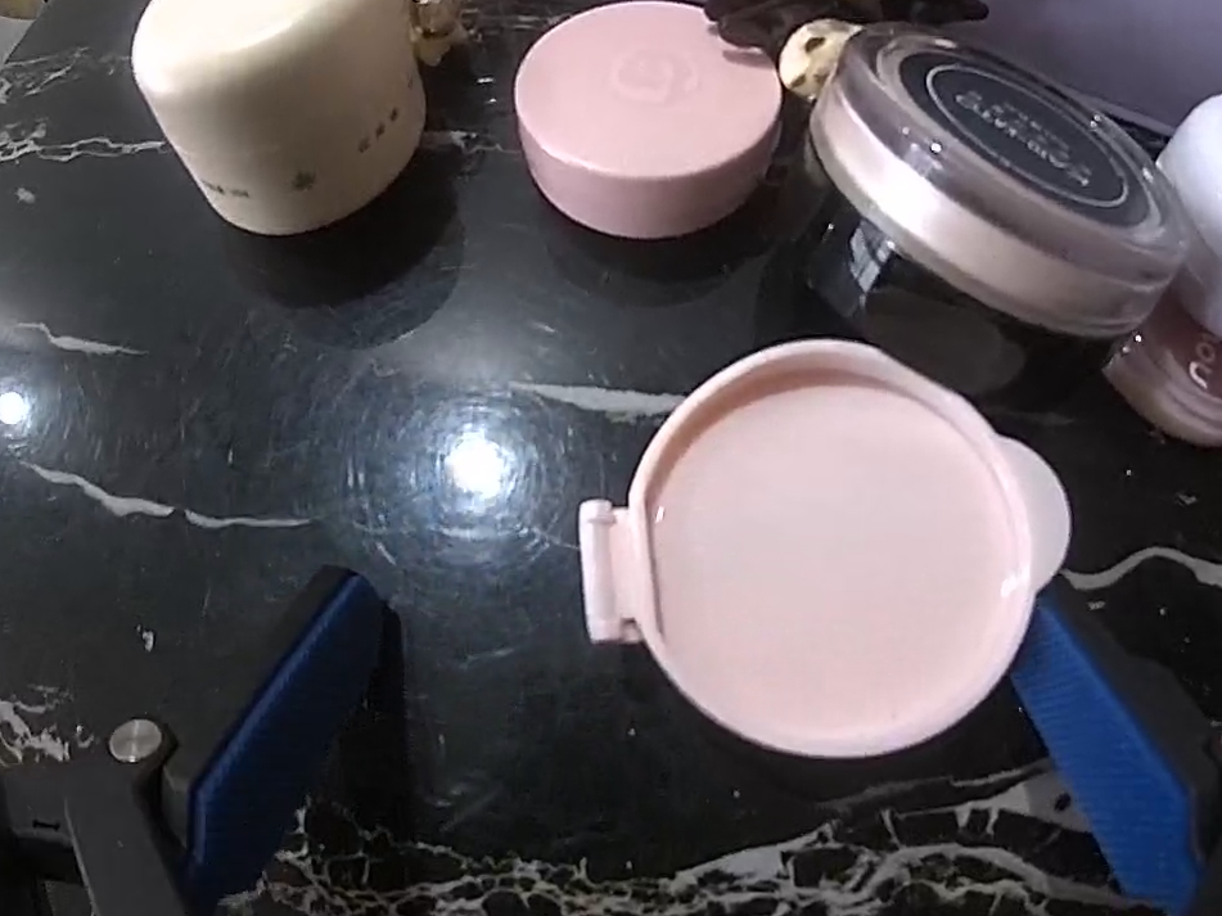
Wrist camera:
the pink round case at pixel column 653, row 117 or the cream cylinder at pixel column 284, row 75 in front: the cream cylinder
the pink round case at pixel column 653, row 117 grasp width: 4.9 cm
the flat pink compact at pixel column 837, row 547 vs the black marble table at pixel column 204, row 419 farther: the black marble table
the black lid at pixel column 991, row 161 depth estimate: 10.3 cm
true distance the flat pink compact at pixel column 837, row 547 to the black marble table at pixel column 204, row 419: 11.5 cm
